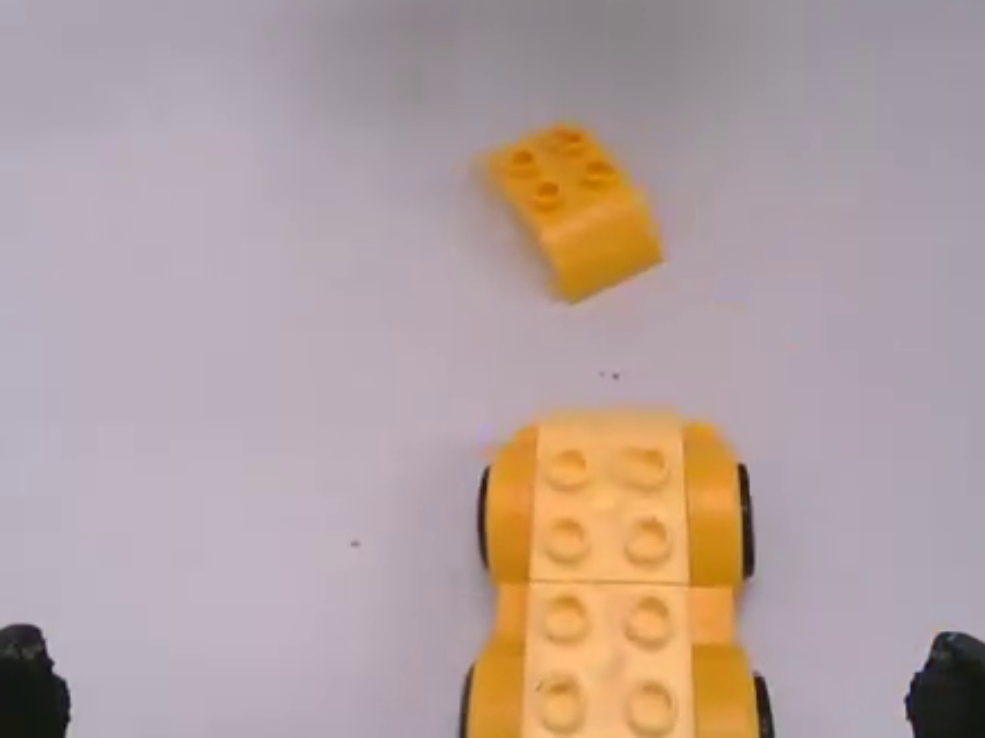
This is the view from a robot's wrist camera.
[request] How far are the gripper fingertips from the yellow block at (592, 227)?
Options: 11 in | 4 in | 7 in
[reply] 7 in
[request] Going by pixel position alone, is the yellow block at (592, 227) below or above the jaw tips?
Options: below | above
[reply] above
